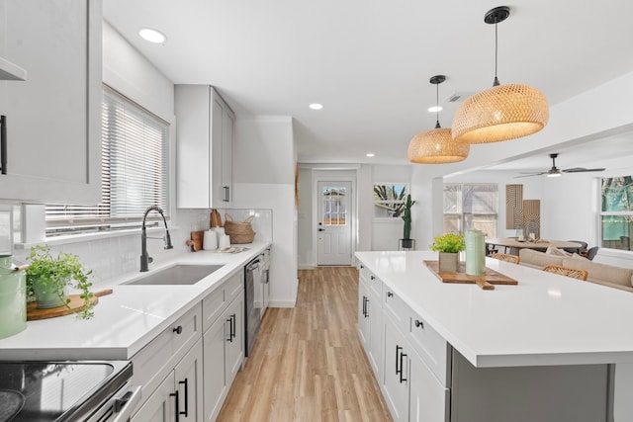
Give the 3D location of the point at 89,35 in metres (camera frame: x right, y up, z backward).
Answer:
(-0.83, 0.64, -1.09)

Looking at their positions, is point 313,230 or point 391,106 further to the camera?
point 313,230

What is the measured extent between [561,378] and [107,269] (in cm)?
231

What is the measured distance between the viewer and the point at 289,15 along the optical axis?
1.71 metres

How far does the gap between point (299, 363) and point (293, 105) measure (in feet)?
8.41

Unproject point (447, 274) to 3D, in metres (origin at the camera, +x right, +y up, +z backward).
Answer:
(0.82, -0.40, -1.87)

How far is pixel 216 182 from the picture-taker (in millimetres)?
2898

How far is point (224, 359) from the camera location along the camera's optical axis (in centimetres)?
193

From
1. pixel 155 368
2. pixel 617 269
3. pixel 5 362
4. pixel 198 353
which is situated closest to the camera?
pixel 5 362

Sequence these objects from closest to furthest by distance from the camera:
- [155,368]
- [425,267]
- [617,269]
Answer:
[155,368], [425,267], [617,269]

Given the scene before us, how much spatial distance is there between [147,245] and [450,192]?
7509mm

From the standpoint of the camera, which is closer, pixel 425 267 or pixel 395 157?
pixel 425 267

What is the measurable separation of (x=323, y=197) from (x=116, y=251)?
5435 mm

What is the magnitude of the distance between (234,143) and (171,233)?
149cm

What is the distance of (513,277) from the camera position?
6.28ft

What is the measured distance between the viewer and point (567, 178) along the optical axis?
7.03 meters

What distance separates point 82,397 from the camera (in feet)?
2.18

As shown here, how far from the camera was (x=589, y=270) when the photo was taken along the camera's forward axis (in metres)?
2.90

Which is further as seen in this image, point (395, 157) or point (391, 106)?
point (395, 157)

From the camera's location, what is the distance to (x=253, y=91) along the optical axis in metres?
2.87

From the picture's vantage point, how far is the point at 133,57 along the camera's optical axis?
6.75 feet

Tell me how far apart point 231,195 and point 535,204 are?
7.87 meters

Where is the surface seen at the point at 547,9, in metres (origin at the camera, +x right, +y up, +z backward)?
(1.27, 1.11, -1.64)
